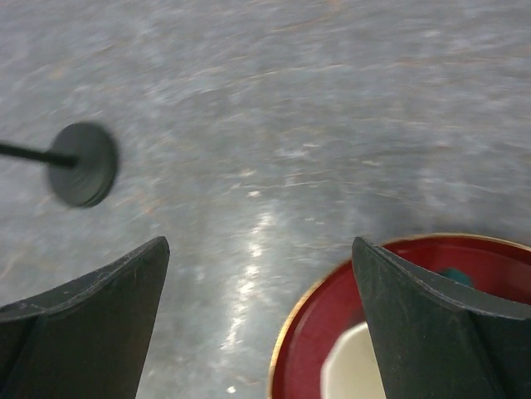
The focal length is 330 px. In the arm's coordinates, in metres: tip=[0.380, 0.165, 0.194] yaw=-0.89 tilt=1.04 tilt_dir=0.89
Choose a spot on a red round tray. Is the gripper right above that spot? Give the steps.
Red round tray: at (496, 263)
Where the gripper would land: (322, 245)
Gap right in the picture ≈ 0.141 m
Gap up in the picture ≈ -0.016 m
Picture right, in the arm's axes = (cos(yaw), sin(yaw)) = (cos(-0.89), sin(-0.89)) = (0.629, -0.777)
Picture up, in the arm's axes = (-sin(yaw), cos(yaw)) = (0.777, 0.629)
Move = gap right * picture right + gap up * picture up = 0.141 * (0.629, -0.777) + (-0.016) * (0.777, 0.629) = (0.076, -0.120) m
New position = tip + move = (0.380, 0.165) + (0.076, -0.120) = (0.456, 0.045) m
Length of the move = sqrt(0.076^2 + (-0.120)^2) = 0.142 m
Lined up (within 0.02 m)? 0.142 >= 0.02, so no
